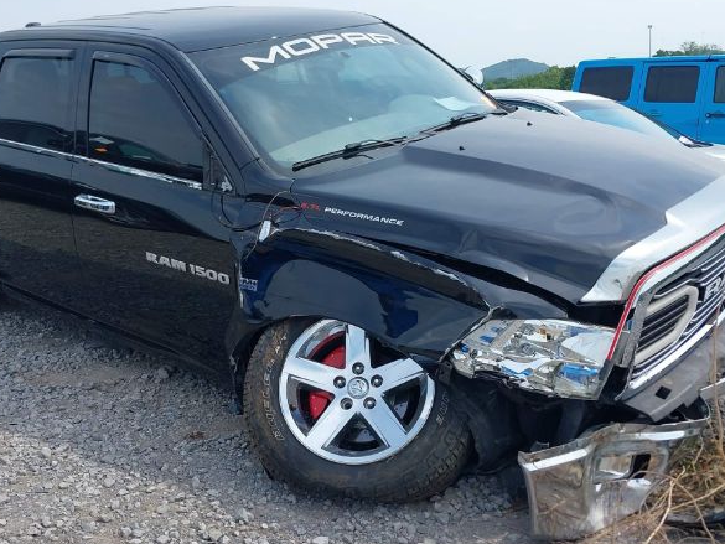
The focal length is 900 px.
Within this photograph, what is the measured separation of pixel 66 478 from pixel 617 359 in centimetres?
232

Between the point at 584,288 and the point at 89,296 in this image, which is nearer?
the point at 584,288

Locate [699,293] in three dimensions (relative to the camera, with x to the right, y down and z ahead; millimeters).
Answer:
(1218, 75, 3313)

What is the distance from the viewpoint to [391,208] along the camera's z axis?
3.26 metres

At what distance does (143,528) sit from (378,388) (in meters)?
1.04

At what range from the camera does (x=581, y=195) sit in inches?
130

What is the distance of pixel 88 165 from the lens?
168 inches

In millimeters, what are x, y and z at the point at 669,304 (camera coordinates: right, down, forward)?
(1046, 109, 3117)

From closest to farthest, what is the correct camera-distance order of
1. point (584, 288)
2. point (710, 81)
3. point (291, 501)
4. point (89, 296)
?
point (584, 288) < point (291, 501) < point (89, 296) < point (710, 81)

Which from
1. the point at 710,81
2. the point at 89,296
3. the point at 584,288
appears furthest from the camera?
the point at 710,81

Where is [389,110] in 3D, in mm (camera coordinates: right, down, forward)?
(126, -751, 4195)

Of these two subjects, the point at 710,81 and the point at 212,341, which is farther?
the point at 710,81

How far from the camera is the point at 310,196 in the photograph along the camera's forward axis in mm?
3439

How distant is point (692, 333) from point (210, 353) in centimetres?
198

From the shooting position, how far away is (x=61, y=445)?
408 cm

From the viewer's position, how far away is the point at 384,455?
333 cm

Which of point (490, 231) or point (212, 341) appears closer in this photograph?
point (490, 231)

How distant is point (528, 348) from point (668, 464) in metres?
0.69

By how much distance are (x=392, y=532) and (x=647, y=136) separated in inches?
92.3

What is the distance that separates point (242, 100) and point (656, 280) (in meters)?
1.88

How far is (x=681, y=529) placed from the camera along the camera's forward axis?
3099 millimetres

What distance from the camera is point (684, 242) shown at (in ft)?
10.3

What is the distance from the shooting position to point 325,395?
3.47 m
